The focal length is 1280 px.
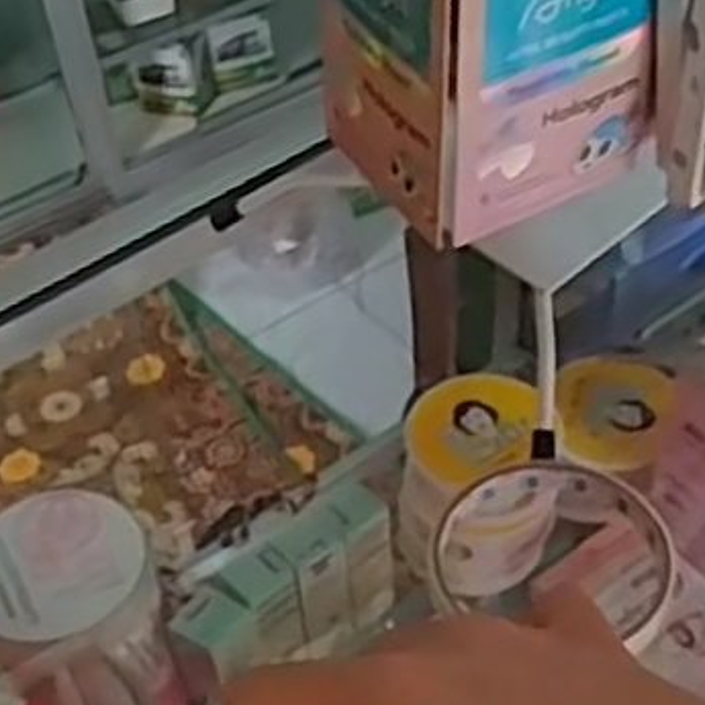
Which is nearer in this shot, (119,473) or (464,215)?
(464,215)

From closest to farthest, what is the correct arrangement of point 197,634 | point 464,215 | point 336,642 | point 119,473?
point 464,215 < point 197,634 < point 336,642 < point 119,473

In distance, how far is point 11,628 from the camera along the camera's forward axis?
554mm

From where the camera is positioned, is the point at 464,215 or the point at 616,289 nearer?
the point at 464,215

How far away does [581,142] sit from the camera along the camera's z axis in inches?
17.30

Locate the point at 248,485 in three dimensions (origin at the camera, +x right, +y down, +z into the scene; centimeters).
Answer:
(-14.4, 18.5, 175.7)

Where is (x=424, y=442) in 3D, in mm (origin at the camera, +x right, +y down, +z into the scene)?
(38, 48, 669)

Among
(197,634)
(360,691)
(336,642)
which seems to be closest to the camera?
(360,691)

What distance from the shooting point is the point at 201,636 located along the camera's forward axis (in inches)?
23.52

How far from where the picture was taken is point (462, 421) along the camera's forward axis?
0.674 metres

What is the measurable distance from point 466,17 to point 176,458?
145.3 cm

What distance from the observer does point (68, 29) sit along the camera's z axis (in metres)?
1.837

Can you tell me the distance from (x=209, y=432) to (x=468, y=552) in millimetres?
1179

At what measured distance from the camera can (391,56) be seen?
41.5 centimetres

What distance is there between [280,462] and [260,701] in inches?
59.11

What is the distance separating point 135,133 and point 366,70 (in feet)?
5.756

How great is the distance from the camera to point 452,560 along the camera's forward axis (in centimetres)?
67.6

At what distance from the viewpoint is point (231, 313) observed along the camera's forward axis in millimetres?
1990

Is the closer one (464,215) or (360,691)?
(360,691)

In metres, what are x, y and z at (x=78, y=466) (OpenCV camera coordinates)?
(-0.382, 0.161, 1.774)

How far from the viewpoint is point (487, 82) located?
1.307ft

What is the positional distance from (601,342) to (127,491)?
106.0cm

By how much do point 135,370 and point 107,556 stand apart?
1.324 metres
